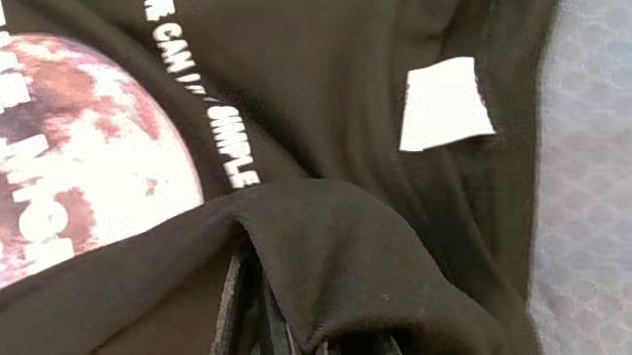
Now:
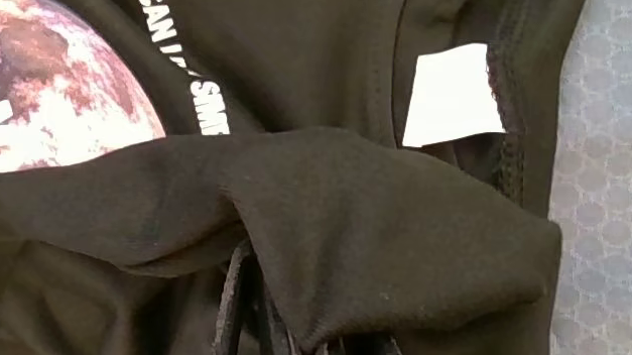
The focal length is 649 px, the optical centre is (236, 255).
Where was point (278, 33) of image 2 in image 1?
[284, 58]
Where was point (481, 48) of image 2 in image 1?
[468, 61]
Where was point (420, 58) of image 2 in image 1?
[411, 73]
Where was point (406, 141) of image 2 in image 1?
[404, 147]
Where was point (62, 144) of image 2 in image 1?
[93, 171]
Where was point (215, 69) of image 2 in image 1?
[230, 93]
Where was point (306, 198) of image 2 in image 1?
[324, 204]
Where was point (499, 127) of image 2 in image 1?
[489, 129]
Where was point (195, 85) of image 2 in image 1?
[213, 109]
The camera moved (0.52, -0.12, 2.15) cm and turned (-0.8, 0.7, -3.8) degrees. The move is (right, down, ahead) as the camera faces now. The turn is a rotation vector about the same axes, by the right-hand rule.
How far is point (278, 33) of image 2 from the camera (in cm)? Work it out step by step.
In image 1: (284, 58)
Lens distortion: small
With the camera's turn undone = (284, 58) rotated by (0.8, -0.7, 3.8) degrees = (290, 52)
Disparity in y = 52 - 33 = 19 px
Pixels from centre = 52 - 255 = -203 px
Depth = (focal length * move down - pixels from centre * move ahead) / disparity = (649 * (-0.12) - (-203) * 2.15) / 19 = (-77.88 - (-436.45)) / 19 = 358.57 / 19 = 18.9 cm
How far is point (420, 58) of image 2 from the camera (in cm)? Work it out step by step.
In image 1: (411, 73)
Lens distortion: small
With the camera's turn undone = (411, 73) rotated by (0.8, -0.7, 3.8) degrees = (415, 76)
Disparity in y = 76 - 58 = 18 px
Pixels from centre = 76 - 255 = -179 px
Depth = (focal length * move down - pixels from centre * move ahead) / disparity = (649 * (-0.12) - (-179) * 2.15) / 18 = (-77.88 - (-384.85)) / 18 = 306.97 / 18 = 17.1 cm
